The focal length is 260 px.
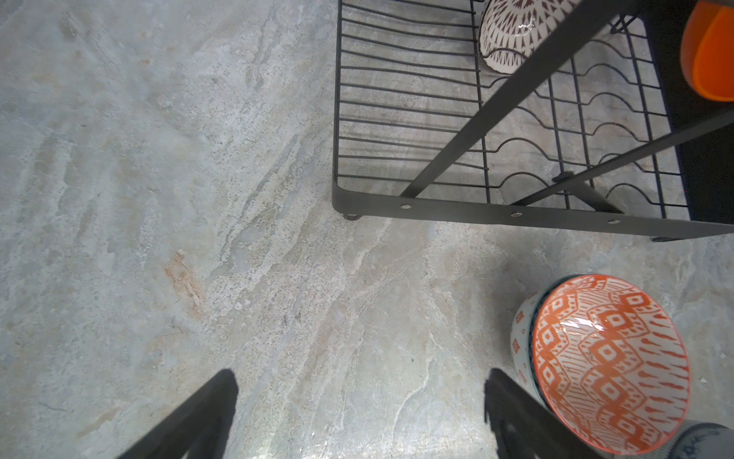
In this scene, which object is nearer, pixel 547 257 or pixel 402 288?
pixel 402 288

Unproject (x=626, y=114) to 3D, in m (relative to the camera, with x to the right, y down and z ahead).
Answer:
(0.336, -0.141, 0.325)

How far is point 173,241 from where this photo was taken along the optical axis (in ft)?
0.718

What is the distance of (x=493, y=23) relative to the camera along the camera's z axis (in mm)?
272

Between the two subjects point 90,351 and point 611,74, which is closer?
point 90,351

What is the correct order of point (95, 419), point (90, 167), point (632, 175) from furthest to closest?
point (632, 175) → point (90, 167) → point (95, 419)

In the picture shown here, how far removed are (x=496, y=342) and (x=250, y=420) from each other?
227mm

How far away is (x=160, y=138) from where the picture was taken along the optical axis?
232mm

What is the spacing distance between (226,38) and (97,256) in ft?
0.727

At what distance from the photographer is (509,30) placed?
281mm

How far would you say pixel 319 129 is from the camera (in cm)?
25.8

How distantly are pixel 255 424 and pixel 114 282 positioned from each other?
6.14 inches

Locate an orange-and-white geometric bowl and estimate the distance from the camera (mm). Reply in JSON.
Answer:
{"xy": [608, 362], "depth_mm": 225}

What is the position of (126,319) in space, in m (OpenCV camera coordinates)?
(-0.187, 0.064, 0.204)

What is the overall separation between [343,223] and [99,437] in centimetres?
23.6

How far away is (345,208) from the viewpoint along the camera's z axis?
0.702 feet

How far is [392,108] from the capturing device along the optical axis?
0.275 m

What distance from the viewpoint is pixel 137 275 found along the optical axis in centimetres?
21.0

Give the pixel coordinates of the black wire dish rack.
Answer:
(517, 214)
